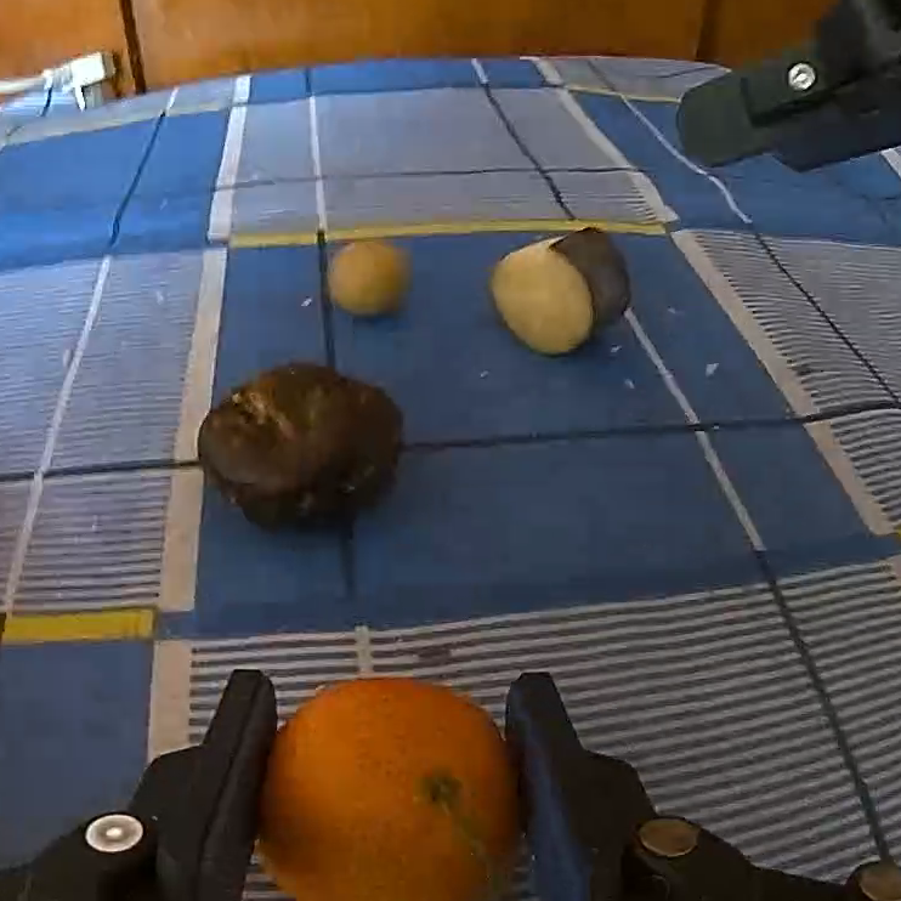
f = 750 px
Measured across, the small tan round fruit at pixel x=369, y=272 comes to 2.5 cm.
To grasp the dark wrinkled fruit at pixel x=302, y=447, the gripper must open about 4.0 cm.
Of the two, the dark wrinkled fruit at pixel x=302, y=447 and the small tan round fruit at pixel x=369, y=272, the one nearest the camera is the dark wrinkled fruit.
